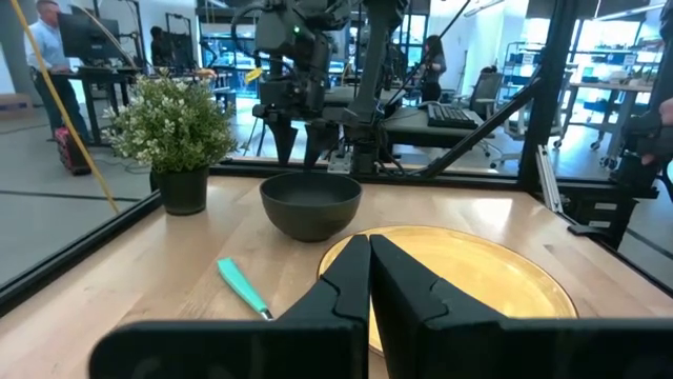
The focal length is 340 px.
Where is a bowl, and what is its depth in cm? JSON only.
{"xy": [321, 208], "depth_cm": 44.1}
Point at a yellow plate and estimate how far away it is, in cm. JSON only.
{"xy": [482, 267], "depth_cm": 43.1}
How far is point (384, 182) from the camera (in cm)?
75.6
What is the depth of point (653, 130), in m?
0.692
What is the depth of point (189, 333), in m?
0.034
